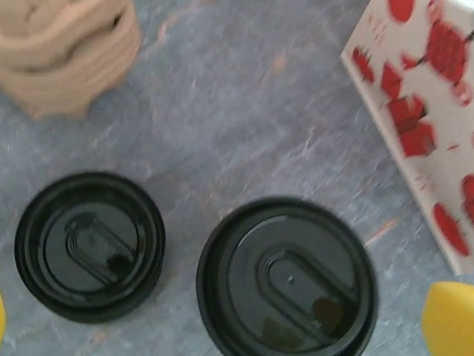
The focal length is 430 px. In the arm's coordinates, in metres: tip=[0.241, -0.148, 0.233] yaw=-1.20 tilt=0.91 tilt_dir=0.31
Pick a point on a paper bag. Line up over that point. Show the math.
Paper bag: pixel (459, 85)
Spot straight below the gripper: (191, 335)
Offset right in the image ≈ 0.159 m
Offset up in the image ≈ 0.135 m
Image right, in the arm's axes = (cos(yaw), sin(yaw)) = (cos(-1.20), sin(-1.20)) = (0.362, -0.932)
Image up, in the arm's axes = (-sin(yaw), cos(yaw)) = (0.932, 0.362)
Move = offset right * image right + offset up * image up = 0.159 * (0.362, -0.932) + 0.135 * (0.932, 0.362) = (0.183, -0.099) m
Target = tip + move = (0.241, -0.148) + (0.183, -0.099) = (0.424, -0.247) m
Length of the move = sqrt(0.183^2 + (-0.099)^2) = 0.208 m
Lined up before the move (within 0.02 m)? 0.208 >= 0.02, so no
